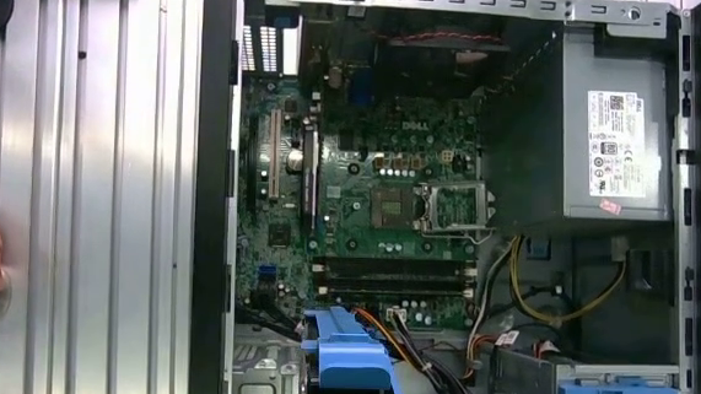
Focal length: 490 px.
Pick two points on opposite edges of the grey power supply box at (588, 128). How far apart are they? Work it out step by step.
True span ≈ 15.9 cm
Endpoints: (482, 135), (666, 124)
Apparent span = √((666 - 482)² + (135 - 124)²) = 184 px
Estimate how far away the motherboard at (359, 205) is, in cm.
49.0
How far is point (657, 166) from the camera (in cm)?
35.1
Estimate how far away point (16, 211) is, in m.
0.480
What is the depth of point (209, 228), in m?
0.315
